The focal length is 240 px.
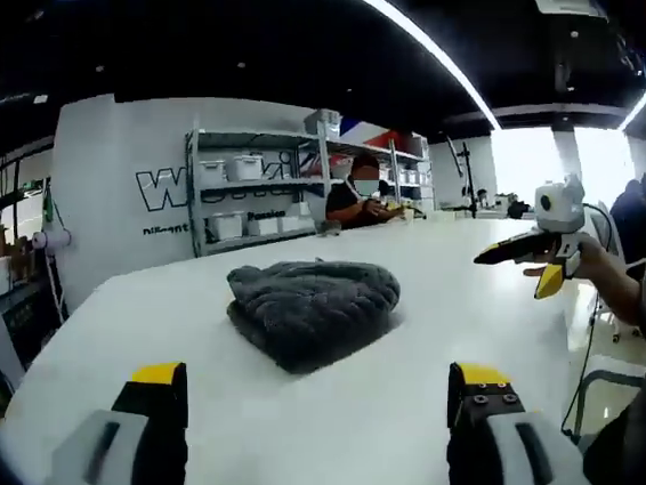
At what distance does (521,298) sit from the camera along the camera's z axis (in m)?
0.268

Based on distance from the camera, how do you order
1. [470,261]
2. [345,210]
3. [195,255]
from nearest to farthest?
[470,261] → [345,210] → [195,255]

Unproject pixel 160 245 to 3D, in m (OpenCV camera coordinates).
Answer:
(-1.930, 0.011, 2.395)

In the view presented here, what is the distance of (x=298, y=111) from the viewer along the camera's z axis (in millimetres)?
3683

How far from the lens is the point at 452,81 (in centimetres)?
323.1

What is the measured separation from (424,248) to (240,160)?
2.147 meters

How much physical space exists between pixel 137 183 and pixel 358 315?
3.025 metres

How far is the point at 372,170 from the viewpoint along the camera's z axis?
186.6 centimetres

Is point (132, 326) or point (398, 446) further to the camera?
point (132, 326)

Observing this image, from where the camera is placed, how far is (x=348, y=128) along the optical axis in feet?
15.015

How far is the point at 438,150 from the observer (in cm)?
544.7

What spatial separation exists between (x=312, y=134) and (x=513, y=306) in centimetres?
370.1

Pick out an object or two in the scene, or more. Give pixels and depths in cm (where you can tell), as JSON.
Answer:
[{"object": "white table", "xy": [345, 436], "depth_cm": 12.1}, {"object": "person", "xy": [362, 196]}, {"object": "dark grey towel", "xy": [309, 309], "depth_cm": 22.5}]

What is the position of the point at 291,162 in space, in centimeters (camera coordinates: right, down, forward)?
(-50.2, -127.8, 369.4)

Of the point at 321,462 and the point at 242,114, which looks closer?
the point at 321,462

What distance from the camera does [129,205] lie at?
208.6cm

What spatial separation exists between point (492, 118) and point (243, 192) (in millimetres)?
5272

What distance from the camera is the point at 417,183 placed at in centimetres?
494.2
